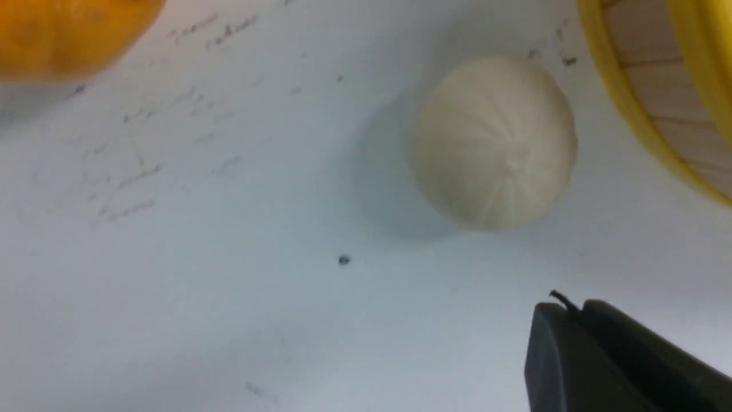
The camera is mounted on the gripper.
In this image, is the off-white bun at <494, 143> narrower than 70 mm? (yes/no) yes
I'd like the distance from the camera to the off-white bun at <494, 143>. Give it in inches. I'd say 5.8 in.
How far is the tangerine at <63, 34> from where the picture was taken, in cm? The camera is 12.7 cm from the tangerine at <63, 34>.
